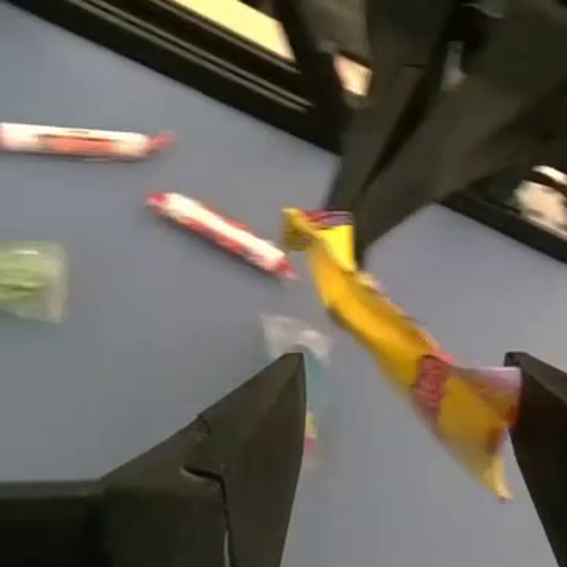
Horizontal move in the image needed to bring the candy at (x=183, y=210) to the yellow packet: right.
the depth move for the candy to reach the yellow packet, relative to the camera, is closer
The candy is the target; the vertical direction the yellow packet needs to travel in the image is up.
